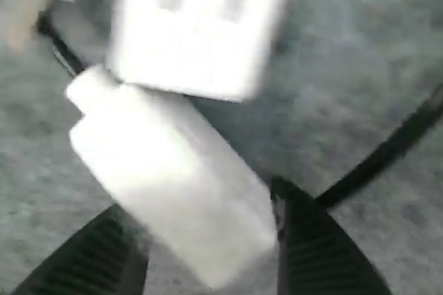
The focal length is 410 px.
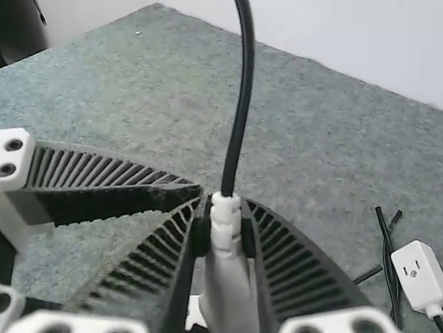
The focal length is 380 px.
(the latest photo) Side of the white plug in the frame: right.
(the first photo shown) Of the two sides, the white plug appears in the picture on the left.
